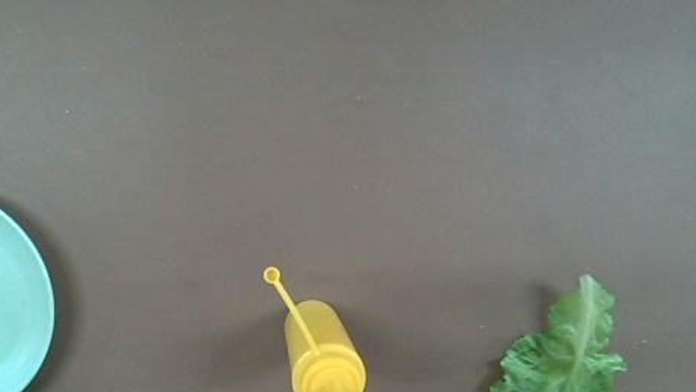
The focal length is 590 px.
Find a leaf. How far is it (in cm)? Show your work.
Position in the image: (561, 379)
Opposite edges: (510, 345), (614, 381)
Span in pixels = sqrt((614 - 510)^2 + (381 - 345)^2) = 110 px
Physical span: about 10.3 cm
Depth = focal length * physical span / span in pixels = 590 * 10.3 / 110 = 55.2 cm
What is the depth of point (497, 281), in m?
0.515
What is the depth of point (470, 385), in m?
0.528
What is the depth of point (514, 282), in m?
0.516
